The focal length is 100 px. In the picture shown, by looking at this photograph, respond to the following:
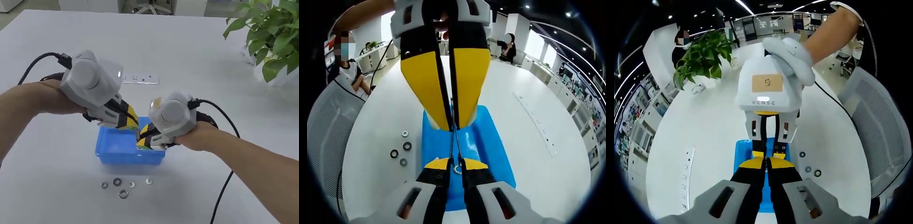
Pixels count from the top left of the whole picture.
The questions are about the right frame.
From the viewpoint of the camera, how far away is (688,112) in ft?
1.46

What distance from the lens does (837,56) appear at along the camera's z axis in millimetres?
1385

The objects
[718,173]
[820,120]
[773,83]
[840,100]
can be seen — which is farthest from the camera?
[840,100]

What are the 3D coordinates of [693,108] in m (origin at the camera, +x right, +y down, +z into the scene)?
(-0.385, -0.017, 0.453)

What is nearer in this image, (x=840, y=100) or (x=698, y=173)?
(x=698, y=173)

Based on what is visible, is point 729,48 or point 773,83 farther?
point 729,48

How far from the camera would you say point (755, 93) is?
0.08 meters

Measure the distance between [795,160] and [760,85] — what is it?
217 millimetres

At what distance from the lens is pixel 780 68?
7.9 centimetres

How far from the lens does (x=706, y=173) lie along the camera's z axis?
0.737 feet

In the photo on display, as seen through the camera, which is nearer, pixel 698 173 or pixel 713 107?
pixel 698 173

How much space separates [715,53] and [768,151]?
483 millimetres

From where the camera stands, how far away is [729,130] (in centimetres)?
31.8

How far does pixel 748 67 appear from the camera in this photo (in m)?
0.09

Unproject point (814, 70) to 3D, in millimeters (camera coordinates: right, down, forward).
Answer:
(287, -238, 477)

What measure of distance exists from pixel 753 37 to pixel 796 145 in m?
6.03

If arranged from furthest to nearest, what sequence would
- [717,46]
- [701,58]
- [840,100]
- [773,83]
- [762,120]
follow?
1. [717,46]
2. [701,58]
3. [840,100]
4. [762,120]
5. [773,83]

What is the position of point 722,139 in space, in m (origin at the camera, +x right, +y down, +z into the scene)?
(-0.137, 0.090, 0.299)

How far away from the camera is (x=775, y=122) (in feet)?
1.01

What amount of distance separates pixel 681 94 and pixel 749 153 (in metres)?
0.86

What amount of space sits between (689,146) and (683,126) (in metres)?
0.15

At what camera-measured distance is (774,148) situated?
0.16m

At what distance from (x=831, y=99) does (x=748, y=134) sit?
0.34 meters
